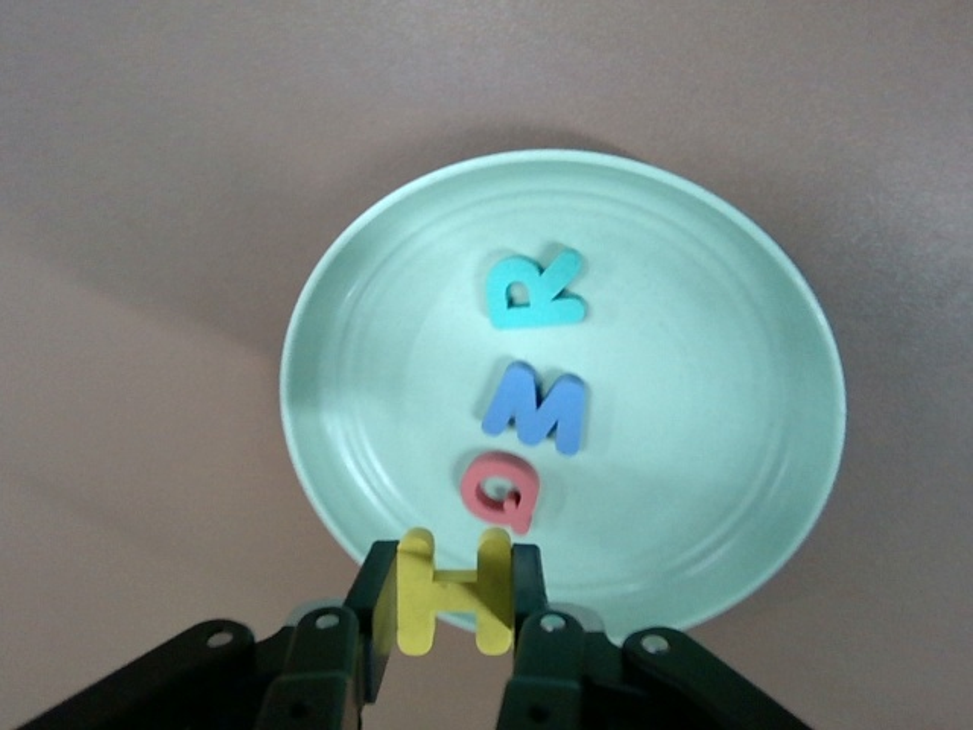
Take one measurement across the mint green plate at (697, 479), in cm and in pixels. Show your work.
Actual size ≈ 19.2 cm
Opposite edges: (299, 300), (837, 465)
Size in the image = sqrt((837 - 299)^2 + (465 - 300)^2) = 563 px
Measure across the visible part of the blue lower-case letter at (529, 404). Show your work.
Actual size ≈ 3.4 cm
Opposite edges: (494, 395), (582, 418)
Size in the image = sqrt((582 - 494)^2 + (418 - 395)^2) = 91 px
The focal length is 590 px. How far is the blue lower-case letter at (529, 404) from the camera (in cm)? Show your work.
Depth = focal length * actual size / size in the image = 590 * 3.4 / 91 = 22.0 cm
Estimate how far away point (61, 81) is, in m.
0.214
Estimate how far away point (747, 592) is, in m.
0.221
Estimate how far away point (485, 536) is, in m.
0.148
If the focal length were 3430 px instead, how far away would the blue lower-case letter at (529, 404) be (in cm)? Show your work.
Depth = focal length * actual size / size in the image = 3430 * 3.4 / 91 = 128.2 cm
